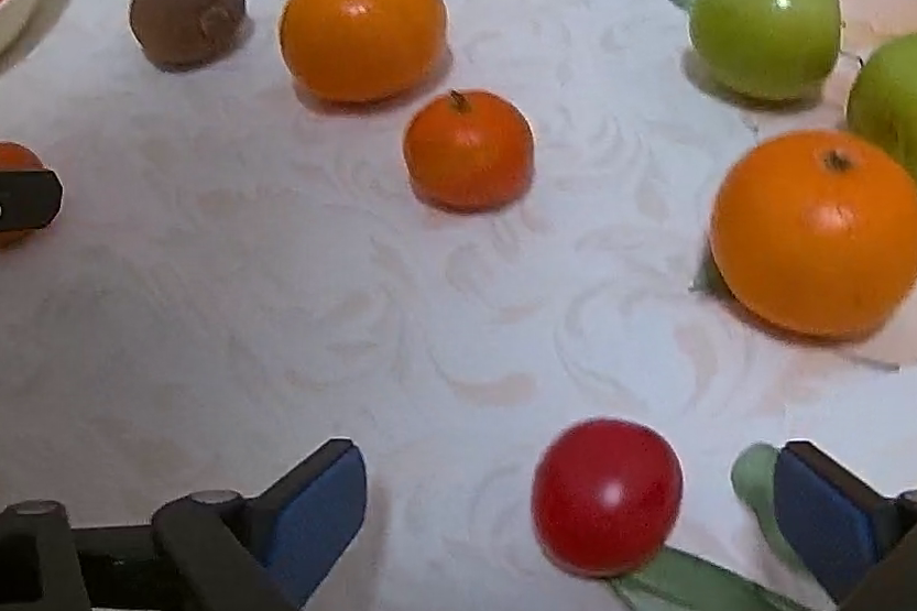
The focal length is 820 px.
**Which statement about distance from the camera is false: the small glossy red fruit located at 604,479 is nearer or the kiwi is nearer?
Options: the small glossy red fruit is nearer | the kiwi is nearer**
the kiwi is nearer

**An arrow drawn on the photo from the kiwi to the small glossy red fruit located at 604,479 points which way horizontally, left or right?
Options: left | right**
right

**After rotating this photo by 360 degrees, is the small glossy red fruit located at 604,479 to the right or left of the kiwi?
Options: left | right**
right

